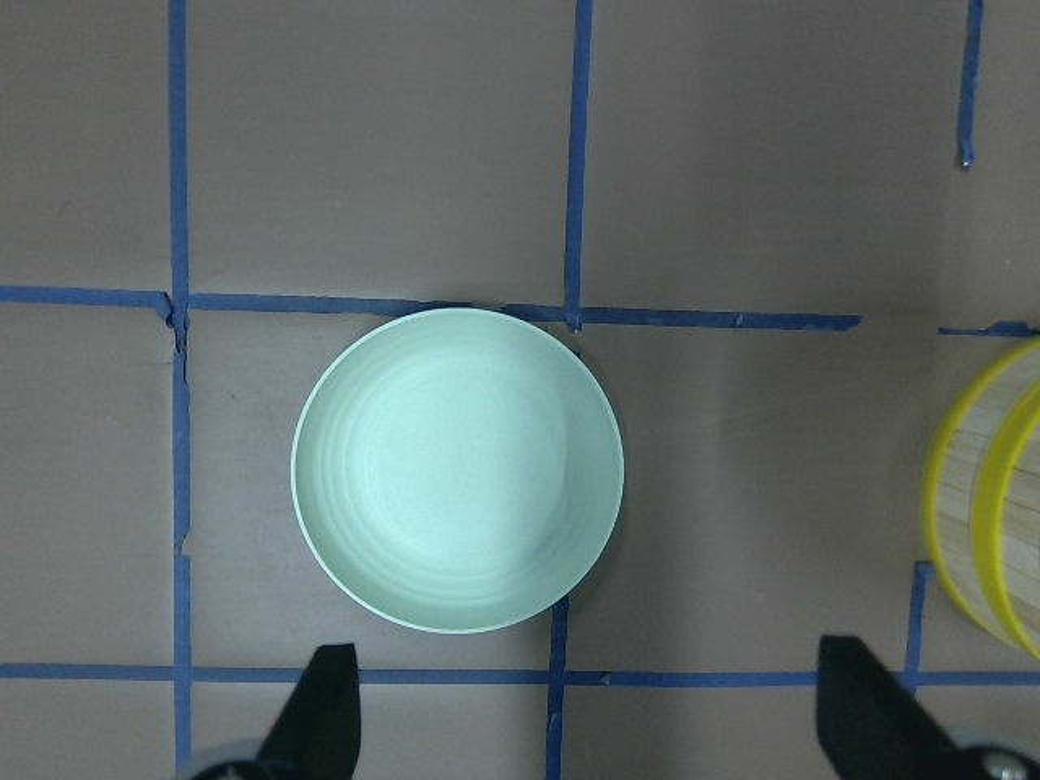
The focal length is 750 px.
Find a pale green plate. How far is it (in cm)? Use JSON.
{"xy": [460, 463], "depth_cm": 48.1}
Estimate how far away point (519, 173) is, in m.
0.468
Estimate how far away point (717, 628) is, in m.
0.506
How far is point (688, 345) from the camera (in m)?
0.485
